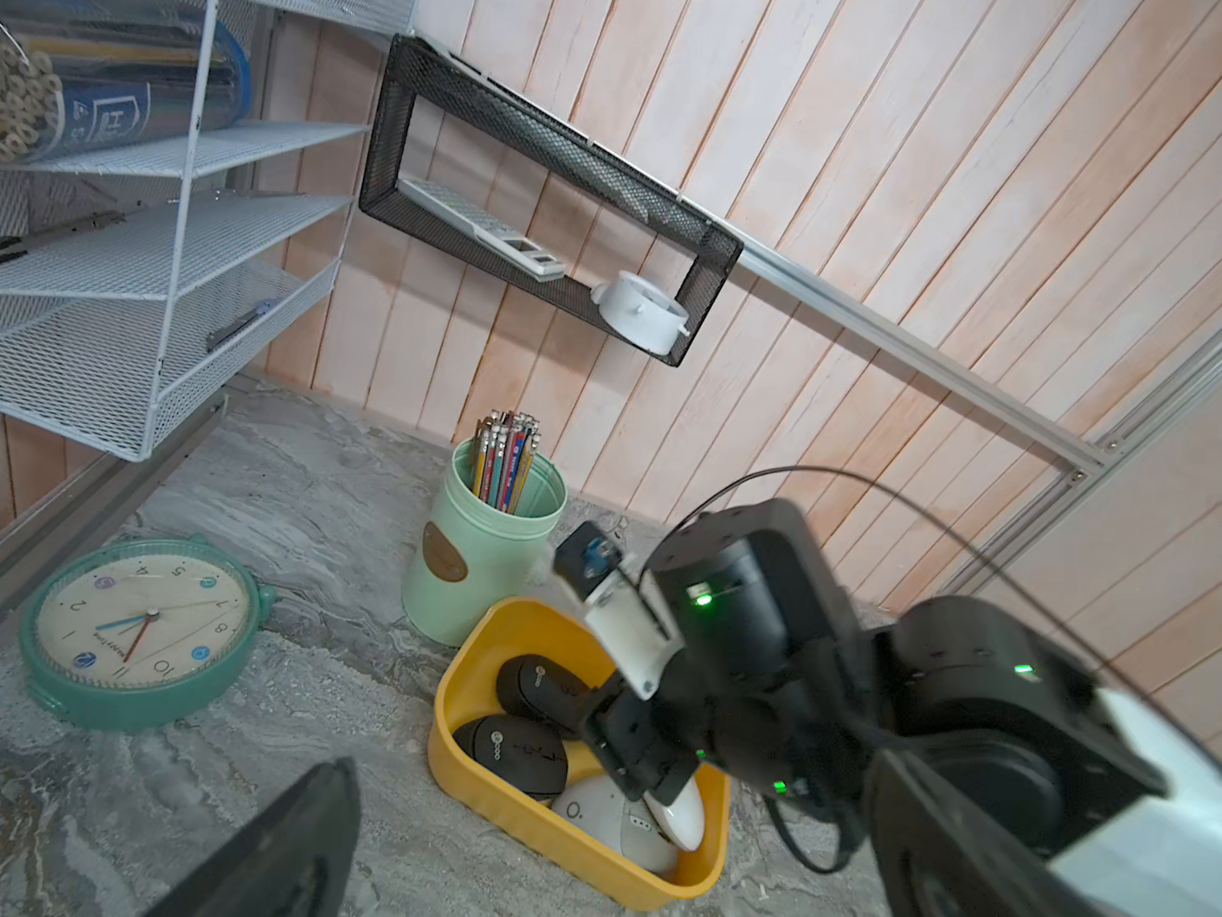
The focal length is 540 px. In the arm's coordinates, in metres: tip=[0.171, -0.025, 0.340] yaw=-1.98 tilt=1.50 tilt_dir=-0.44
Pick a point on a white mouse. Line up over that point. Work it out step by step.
White mouse: pixel (596, 808)
Going straight down, the gripper lands: below the picture
Error right in the picture: about 0.130 m
Error up in the picture: about 0.166 m
Picture right, in the arm's axes = (cos(yaw), sin(yaw)) = (cos(-1.98), sin(-1.98)) = (-0.398, -0.917)
Picture up, in the arm's axes = (-sin(yaw), cos(yaw)) = (0.917, -0.398)
Move = error right * picture right + error up * picture up = 0.130 * (-0.398, -0.917) + 0.166 * (0.917, -0.398) = (0.100, -0.185) m
New position = tip + move = (0.171, -0.025) + (0.100, -0.185) = (0.271, -0.210) m
Length of the move = sqrt(0.100^2 + (-0.185)^2) = 0.210 m
Lined up before the move (within 0.02 m)? 0.210 >= 0.02, so no
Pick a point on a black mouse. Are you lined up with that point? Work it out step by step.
Black mouse: pixel (510, 745)
Going straight down, the gripper lands: below the picture
Error right in the picture: about 0.057 m
Error up in the picture: about 0.194 m
Picture right, in the arm's axes = (cos(yaw), sin(yaw)) = (cos(-1.98), sin(-1.98)) = (-0.398, -0.917)
Picture up, in the arm's axes = (-sin(yaw), cos(yaw)) = (0.917, -0.398)
Move = error right * picture right + error up * picture up = 0.057 * (-0.398, -0.917) + 0.194 * (0.917, -0.398) = (0.155, -0.129) m
New position = tip + move = (0.171, -0.025) + (0.155, -0.129) = (0.326, -0.154) m
Length of the move = sqrt(0.155^2 + (-0.129)^2) = 0.202 m
Lined up (within 0.02 m)? 0.202 >= 0.02, so no
